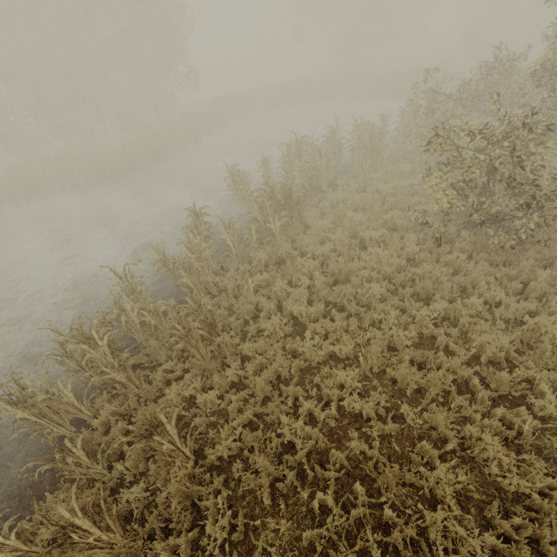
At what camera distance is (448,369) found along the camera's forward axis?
5.36m

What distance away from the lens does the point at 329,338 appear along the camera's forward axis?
628cm

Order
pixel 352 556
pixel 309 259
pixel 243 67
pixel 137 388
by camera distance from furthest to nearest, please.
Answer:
pixel 243 67 → pixel 309 259 → pixel 137 388 → pixel 352 556

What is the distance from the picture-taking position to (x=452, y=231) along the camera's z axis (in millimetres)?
7742

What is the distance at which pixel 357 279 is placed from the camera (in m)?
7.20

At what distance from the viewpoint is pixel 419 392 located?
5145 millimetres

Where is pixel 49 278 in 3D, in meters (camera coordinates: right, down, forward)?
(-8.92, -0.02, 10.83)

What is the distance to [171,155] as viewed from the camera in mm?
19922

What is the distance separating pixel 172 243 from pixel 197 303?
5.96 metres

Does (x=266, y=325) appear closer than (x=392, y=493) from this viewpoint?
No

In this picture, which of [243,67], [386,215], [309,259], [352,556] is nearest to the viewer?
[352,556]

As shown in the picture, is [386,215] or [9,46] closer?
[386,215]

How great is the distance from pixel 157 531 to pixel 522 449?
5604 millimetres

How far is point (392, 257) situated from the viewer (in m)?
7.47

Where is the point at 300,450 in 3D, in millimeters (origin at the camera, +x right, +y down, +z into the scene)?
(362, 2801, 4539)

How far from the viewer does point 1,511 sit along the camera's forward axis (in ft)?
16.1

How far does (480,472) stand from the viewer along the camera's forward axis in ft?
13.6

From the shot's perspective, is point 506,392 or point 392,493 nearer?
point 392,493

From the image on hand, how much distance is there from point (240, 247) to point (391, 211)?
5.21 meters

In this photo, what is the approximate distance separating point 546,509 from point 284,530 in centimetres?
343

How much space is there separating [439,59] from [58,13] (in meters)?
33.3

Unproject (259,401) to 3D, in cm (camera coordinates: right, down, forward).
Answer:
(-37, 245, 554)
